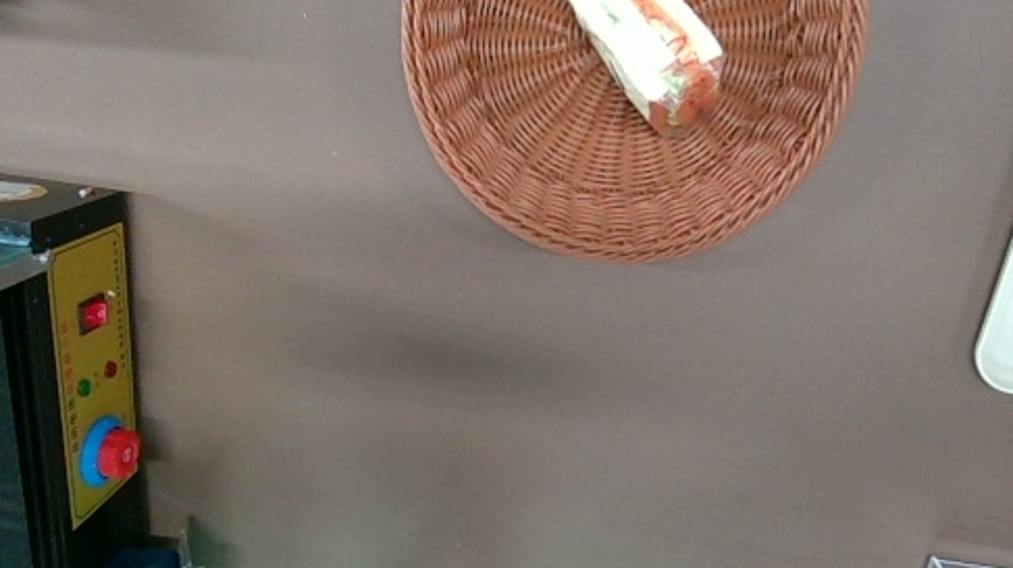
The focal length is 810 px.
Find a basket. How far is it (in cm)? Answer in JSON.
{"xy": [489, 136], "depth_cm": 57.9}
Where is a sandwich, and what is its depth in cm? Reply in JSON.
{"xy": [633, 11], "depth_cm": 46.7}
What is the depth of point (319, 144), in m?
0.614
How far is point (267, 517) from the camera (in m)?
0.742
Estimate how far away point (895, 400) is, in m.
0.630
